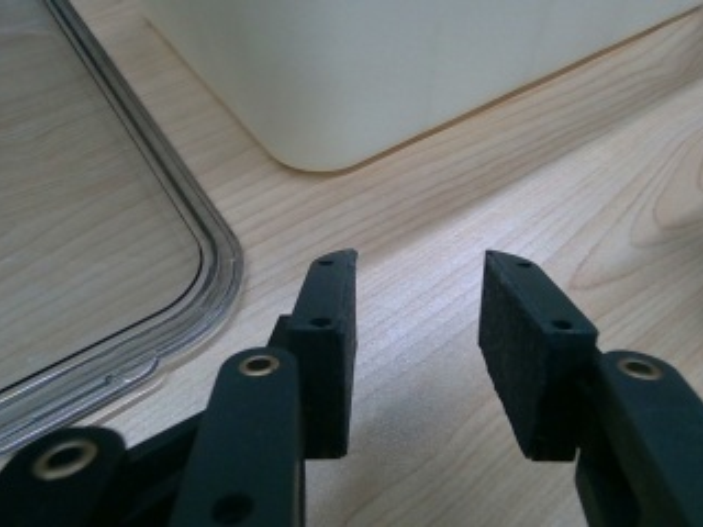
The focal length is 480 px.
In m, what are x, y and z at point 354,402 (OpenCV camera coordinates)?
(0.001, 0.037, 0.127)

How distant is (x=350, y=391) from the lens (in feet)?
0.276

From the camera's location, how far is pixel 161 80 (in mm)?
223

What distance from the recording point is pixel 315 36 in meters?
0.134

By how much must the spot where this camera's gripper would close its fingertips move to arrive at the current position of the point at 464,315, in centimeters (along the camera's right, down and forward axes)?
(1.9, 0.8, 2.9)

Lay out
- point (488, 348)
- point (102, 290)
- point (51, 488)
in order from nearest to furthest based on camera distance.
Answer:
1. point (51, 488)
2. point (488, 348)
3. point (102, 290)

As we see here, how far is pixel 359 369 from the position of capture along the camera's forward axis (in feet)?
0.434

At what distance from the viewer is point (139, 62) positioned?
0.233 metres

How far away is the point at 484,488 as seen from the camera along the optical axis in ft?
0.369

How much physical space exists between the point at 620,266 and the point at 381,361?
0.086 meters

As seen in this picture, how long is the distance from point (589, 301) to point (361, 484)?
3.45 inches

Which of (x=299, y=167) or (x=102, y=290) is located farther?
(x=299, y=167)

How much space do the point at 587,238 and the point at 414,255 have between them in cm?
6.1

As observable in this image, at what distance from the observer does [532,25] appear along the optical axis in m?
0.180

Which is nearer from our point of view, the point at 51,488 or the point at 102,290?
the point at 51,488

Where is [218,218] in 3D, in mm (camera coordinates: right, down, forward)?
(-45, -15, 167)

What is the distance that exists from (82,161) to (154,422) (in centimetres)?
11.5

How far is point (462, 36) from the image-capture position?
0.163 metres

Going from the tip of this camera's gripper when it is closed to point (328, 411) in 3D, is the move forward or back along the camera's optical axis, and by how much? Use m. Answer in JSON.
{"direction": "back", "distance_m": 0.036}

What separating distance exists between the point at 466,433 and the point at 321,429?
57 mm

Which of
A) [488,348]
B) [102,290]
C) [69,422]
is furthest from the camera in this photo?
[102,290]

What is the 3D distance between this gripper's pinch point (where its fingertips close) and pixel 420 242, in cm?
5.0

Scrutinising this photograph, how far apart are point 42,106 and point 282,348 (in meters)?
0.195

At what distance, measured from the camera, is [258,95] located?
0.530 ft

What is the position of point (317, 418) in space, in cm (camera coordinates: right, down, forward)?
(-0.5, 2.5, 7.8)

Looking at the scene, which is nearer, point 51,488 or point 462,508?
point 51,488

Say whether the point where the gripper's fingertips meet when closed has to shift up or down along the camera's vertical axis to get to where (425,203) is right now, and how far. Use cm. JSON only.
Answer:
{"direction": "up", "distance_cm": 2.9}
